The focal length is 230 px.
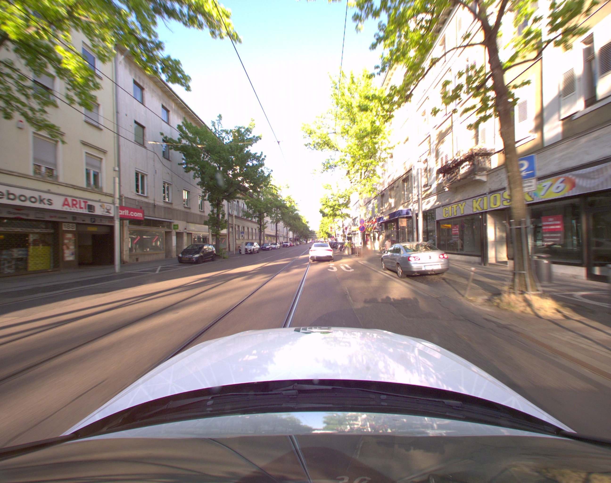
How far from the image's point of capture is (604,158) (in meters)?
6.40

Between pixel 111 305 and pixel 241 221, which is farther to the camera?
pixel 241 221

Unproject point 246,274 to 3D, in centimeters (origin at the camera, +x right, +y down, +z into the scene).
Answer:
(-317, 171, 1152)

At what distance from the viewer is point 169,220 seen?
22385 mm

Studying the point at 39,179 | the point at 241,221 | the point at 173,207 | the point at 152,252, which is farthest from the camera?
the point at 241,221

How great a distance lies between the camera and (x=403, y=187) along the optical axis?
74.2ft

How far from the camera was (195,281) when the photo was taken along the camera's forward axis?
992cm

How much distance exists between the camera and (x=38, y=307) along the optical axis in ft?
20.7

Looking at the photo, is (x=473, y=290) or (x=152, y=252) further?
(x=152, y=252)

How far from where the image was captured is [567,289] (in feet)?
19.7

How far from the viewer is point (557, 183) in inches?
305

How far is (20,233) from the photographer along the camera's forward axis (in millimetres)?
11429

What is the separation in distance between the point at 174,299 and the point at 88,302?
252 cm

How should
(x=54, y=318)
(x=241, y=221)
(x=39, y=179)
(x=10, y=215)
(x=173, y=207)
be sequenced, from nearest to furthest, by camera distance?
(x=54, y=318) < (x=10, y=215) < (x=39, y=179) < (x=173, y=207) < (x=241, y=221)

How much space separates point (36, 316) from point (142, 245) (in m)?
15.3

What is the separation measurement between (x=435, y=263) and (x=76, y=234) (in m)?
19.3

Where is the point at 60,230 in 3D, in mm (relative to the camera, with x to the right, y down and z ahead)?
(-14022, -558, 12850)

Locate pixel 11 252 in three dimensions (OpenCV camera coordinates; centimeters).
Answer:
(-1727, 69, 1325)

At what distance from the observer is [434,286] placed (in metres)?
7.43

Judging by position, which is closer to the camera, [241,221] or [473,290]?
[473,290]

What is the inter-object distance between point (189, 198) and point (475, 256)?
27.0 meters

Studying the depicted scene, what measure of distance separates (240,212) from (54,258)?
30748 millimetres

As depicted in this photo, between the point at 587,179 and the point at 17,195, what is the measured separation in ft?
68.6
